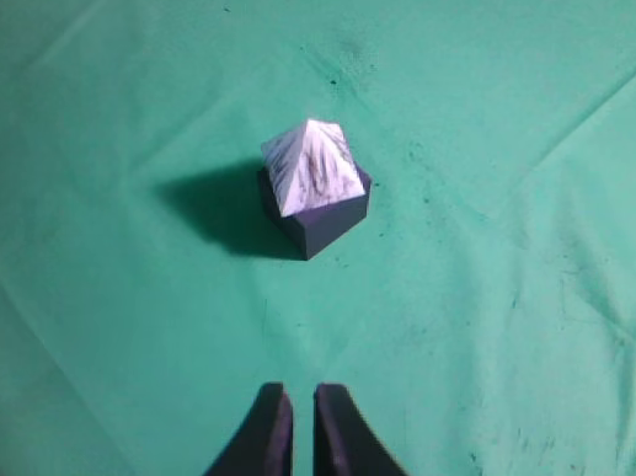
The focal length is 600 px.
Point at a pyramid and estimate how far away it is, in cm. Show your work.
Location: (309, 161)
Edge pixels: (270, 179), (349, 152)
Size in pixels = sqrt((349 - 270)^2 + (179 - 152)^2) = 83 px
Real size ≈ 5.9 cm
Distance from the camera = focal length * real size / size in pixels = 600 * 5.9 / 83 = 42.7 cm
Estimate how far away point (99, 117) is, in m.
0.550
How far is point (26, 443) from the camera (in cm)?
43.0
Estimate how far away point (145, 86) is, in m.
0.561
